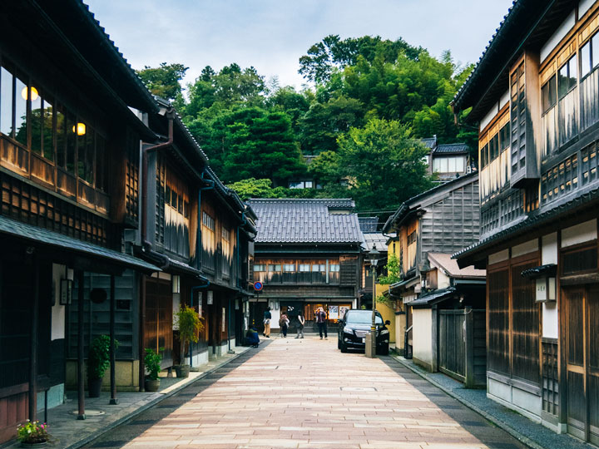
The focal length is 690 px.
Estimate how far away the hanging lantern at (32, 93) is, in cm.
1127.7
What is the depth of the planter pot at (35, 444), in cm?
990.6
